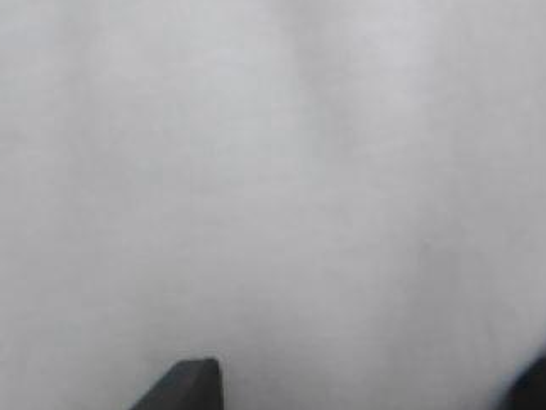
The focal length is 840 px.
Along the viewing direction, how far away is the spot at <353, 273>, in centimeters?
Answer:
11.7 cm.
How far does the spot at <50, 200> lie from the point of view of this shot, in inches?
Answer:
5.0 in.
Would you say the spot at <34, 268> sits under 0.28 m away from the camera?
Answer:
Yes.
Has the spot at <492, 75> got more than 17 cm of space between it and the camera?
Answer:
No.
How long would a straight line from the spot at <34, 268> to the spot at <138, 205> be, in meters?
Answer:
0.020 m.
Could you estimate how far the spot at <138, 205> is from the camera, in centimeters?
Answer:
12.4 cm.
